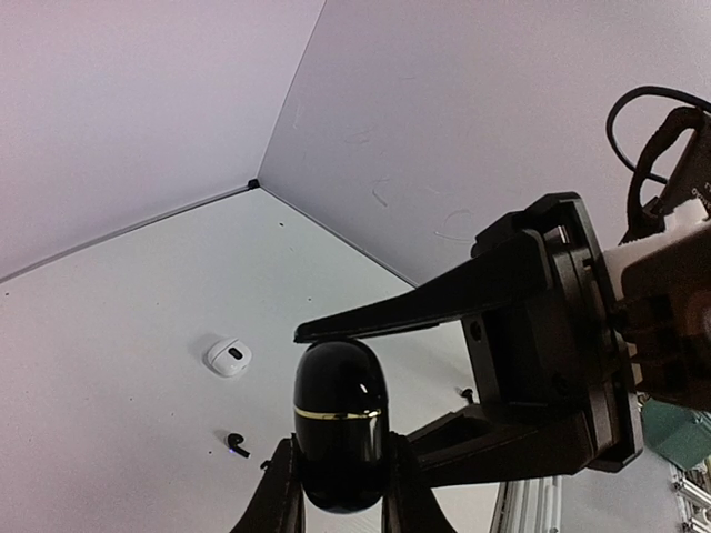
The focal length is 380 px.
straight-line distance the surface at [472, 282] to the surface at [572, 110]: 67.8 centimeters
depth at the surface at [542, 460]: 9.4 centimeters
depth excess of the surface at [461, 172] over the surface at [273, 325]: 17.6 centimeters
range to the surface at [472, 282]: 10.8 centimeters
